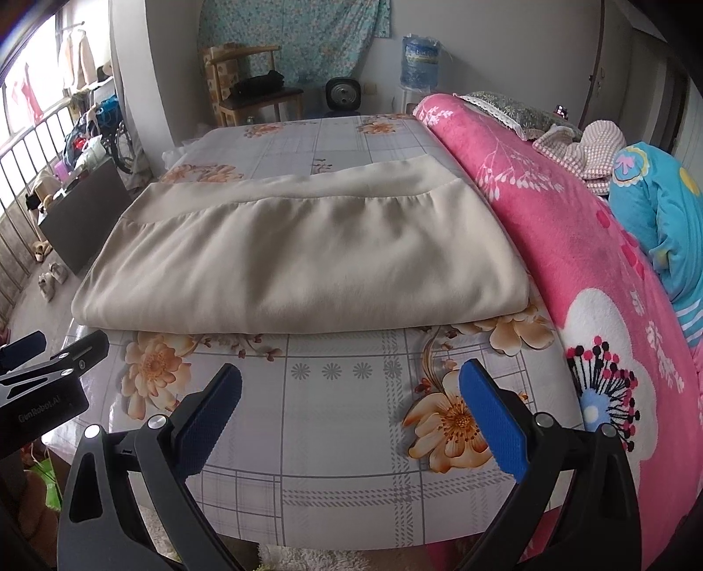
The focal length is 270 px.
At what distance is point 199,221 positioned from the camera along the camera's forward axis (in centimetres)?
25.5

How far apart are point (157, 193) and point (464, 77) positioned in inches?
81.13

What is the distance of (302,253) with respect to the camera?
236 mm

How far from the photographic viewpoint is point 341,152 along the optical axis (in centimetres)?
44.1

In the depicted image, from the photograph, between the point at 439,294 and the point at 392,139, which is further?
the point at 392,139

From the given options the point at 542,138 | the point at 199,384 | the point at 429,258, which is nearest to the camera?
the point at 199,384

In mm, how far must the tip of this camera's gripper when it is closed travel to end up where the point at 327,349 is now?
91

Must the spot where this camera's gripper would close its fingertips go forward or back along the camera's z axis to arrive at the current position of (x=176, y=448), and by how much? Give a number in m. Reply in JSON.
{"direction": "back", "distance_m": 0.071}

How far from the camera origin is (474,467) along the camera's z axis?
0.496 feet

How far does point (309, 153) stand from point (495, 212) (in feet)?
1.076

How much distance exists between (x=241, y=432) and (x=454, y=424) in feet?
0.528

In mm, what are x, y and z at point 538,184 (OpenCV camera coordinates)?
(304, -170, 330)

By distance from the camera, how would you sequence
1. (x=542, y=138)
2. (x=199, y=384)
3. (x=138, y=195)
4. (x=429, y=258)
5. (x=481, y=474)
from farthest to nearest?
(x=138, y=195)
(x=542, y=138)
(x=429, y=258)
(x=199, y=384)
(x=481, y=474)

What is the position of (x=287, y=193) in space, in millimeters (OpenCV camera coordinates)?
(-70, -113, 295)

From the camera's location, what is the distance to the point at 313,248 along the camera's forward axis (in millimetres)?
240

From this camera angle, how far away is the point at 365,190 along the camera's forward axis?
11.54 inches

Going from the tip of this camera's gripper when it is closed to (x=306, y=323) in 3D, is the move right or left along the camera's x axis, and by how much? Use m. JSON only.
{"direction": "left", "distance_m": 0.034}

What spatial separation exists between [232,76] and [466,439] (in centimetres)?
204.8

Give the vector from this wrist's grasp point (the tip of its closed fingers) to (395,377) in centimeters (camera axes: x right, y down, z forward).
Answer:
(3.6, 3.1, 7.3)

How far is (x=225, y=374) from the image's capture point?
0.097m

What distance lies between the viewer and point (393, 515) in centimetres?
13.6

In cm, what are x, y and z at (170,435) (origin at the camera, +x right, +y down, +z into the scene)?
(-5.5, 4.5, 6.1)

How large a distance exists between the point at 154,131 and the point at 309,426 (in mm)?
1891

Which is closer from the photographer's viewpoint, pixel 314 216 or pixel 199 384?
pixel 199 384

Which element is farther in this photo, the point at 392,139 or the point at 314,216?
the point at 392,139

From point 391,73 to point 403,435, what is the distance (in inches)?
80.71

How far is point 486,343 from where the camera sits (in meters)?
0.207
